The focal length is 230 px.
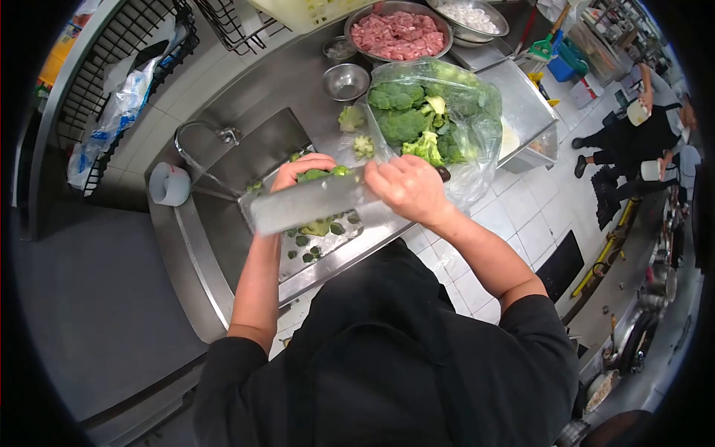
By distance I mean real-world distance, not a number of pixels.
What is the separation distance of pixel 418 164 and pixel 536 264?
165.6 centimetres

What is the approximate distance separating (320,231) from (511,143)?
65.7 centimetres

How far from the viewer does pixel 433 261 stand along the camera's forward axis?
145.4 centimetres

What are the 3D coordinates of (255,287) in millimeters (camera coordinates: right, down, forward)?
(-184, 125, 355)

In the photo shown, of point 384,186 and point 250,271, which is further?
point 250,271

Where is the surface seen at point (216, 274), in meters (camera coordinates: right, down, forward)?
(-0.508, 0.207, 0.670)

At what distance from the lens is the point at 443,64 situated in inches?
18.76

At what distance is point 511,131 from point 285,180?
70.0 centimetres

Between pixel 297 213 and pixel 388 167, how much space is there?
143mm

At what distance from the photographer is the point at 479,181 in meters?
0.478

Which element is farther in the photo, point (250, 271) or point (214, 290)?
point (214, 290)

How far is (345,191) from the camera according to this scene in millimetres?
310

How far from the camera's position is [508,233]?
1357 millimetres

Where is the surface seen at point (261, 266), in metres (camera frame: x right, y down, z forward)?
(-0.171, 0.086, 0.361)

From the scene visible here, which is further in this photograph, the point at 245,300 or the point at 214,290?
the point at 214,290

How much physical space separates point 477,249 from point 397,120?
367 millimetres

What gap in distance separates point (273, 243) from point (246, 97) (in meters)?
0.682

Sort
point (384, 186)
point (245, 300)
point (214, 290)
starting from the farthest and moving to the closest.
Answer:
1. point (214, 290)
2. point (245, 300)
3. point (384, 186)

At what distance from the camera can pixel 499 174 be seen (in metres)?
1.415

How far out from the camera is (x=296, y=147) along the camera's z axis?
1034mm

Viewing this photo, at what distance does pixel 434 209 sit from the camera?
1.073 ft

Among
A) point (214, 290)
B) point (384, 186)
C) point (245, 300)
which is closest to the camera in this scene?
point (384, 186)

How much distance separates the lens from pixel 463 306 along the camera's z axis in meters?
1.368
